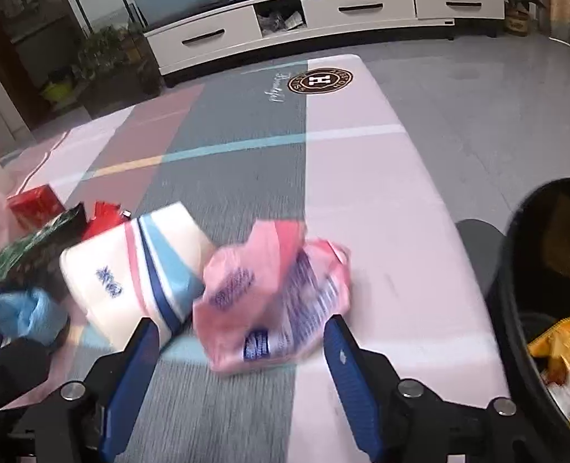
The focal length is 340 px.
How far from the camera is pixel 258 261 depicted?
0.143 m

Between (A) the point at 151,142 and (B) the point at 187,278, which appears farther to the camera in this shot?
(A) the point at 151,142

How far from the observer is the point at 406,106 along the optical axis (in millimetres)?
1106

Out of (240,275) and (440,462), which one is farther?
(240,275)

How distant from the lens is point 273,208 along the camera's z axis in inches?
9.87

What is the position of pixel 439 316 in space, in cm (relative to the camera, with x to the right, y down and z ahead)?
(8.5, 4.5, 16.8)

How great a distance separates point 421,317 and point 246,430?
10.8 cm

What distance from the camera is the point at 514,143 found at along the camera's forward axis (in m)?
0.867

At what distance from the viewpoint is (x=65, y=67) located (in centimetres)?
262.5

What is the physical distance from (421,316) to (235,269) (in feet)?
0.341

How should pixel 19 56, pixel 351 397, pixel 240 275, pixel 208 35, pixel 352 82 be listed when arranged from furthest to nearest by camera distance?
pixel 19 56
pixel 208 35
pixel 352 82
pixel 240 275
pixel 351 397

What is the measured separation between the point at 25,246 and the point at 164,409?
0.156m

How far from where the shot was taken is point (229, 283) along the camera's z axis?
14.2 centimetres

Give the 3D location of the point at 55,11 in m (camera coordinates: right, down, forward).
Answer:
(-2.327, -2.364, 2.414)

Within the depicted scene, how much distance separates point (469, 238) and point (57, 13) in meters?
4.025

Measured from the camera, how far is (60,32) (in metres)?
2.569

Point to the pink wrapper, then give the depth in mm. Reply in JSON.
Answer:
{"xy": [271, 304], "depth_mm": 146}

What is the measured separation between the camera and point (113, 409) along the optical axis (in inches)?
2.67
